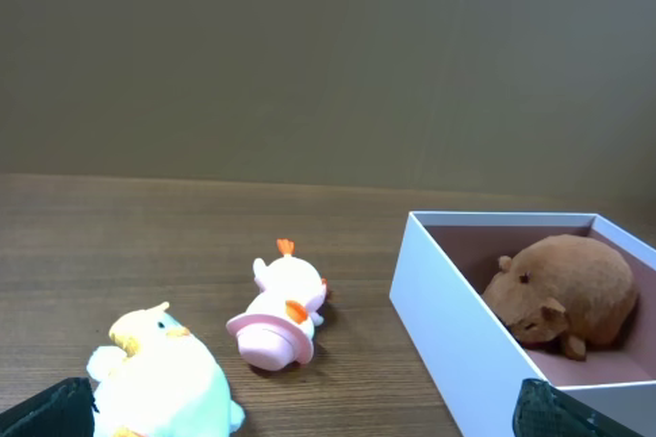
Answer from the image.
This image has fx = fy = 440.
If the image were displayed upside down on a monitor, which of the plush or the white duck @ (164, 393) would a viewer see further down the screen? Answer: the plush
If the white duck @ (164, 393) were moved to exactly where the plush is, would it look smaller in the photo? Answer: yes
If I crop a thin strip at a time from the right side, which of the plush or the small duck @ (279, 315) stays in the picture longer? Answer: the small duck
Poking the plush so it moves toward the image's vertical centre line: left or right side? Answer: right
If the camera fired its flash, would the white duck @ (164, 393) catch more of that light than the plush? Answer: yes
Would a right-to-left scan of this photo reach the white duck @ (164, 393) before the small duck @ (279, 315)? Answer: no
